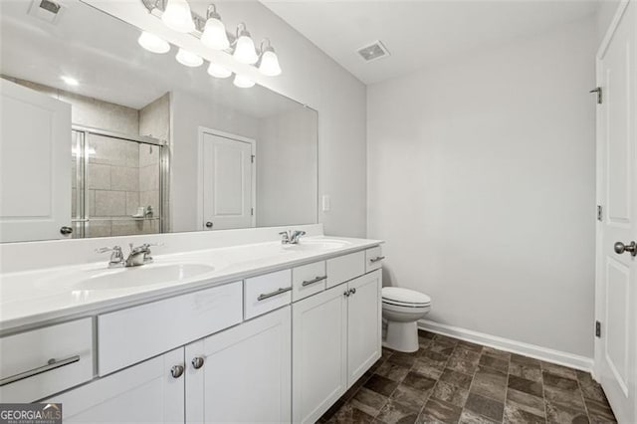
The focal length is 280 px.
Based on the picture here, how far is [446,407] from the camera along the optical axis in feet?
4.92

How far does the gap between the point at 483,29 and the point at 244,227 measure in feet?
7.20

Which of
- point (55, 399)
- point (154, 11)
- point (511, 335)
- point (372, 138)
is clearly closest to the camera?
point (55, 399)

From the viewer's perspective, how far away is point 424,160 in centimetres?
249

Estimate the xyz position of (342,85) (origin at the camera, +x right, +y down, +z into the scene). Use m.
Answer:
(0.22, -1.16, 2.51)

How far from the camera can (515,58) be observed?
2.09 metres

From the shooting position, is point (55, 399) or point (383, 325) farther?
point (383, 325)

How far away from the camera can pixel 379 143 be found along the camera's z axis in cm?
276

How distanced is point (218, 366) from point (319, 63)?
7.25 feet

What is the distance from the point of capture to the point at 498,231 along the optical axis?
7.07 ft

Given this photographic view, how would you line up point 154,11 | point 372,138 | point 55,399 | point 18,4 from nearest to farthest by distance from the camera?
point 55,399 < point 18,4 < point 154,11 < point 372,138

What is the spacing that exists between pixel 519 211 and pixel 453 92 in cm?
112

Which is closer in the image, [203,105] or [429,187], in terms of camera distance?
[203,105]

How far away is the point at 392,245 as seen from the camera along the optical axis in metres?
2.68

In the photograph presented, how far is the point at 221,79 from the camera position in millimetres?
1563

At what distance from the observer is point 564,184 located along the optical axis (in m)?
1.91

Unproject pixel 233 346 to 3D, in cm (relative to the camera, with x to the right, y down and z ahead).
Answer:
(-30, 47, 96)

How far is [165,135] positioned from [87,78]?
34cm

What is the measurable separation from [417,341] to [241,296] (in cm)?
174

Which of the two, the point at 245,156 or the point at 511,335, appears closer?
the point at 245,156

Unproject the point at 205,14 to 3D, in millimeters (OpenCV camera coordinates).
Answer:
(-594, -1039, 1447)

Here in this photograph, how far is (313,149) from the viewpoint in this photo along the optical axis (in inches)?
85.9

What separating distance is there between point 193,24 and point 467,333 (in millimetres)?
2809
